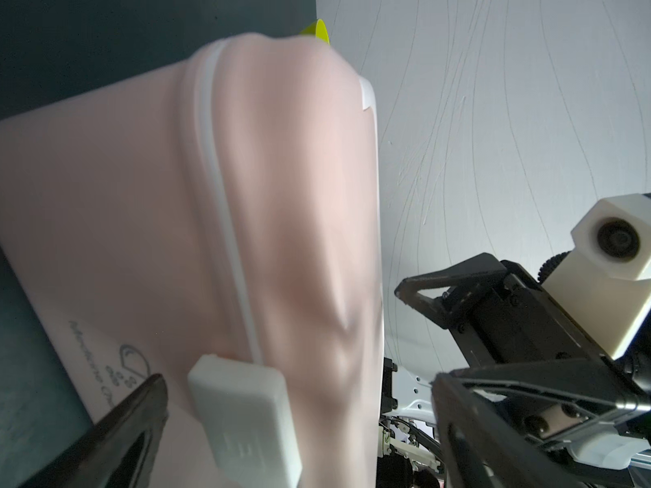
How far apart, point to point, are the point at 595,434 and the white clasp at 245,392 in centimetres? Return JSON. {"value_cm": 19.0}
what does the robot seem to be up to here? it looks like it's reaching for the latch on a pink container, maybe to open or close it.
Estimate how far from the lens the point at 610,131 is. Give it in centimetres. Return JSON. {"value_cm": 56.4}
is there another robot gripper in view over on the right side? yes, there's a black and white one on the right.
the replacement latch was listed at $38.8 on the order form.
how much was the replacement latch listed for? $38.8
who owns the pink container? can't tell from the photo
